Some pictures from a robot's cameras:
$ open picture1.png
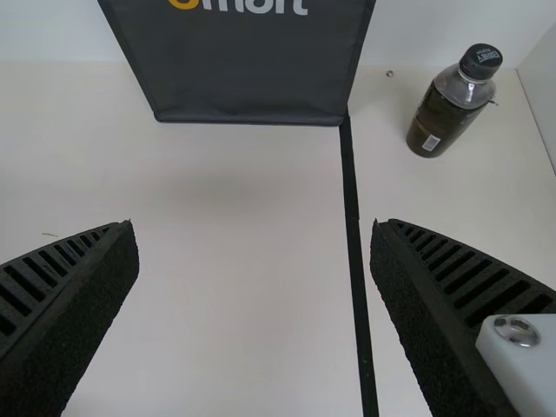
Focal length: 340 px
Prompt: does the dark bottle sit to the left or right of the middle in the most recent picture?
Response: right

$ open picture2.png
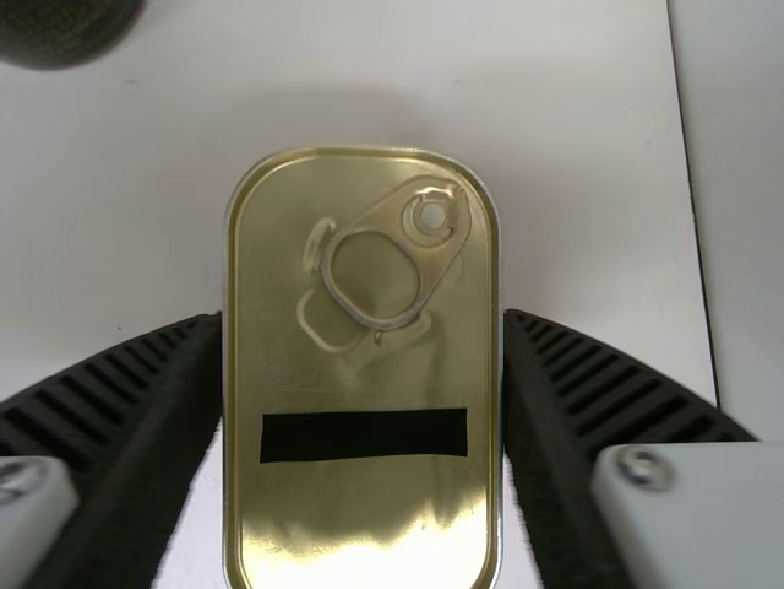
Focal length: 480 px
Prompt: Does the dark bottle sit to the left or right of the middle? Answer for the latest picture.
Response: left

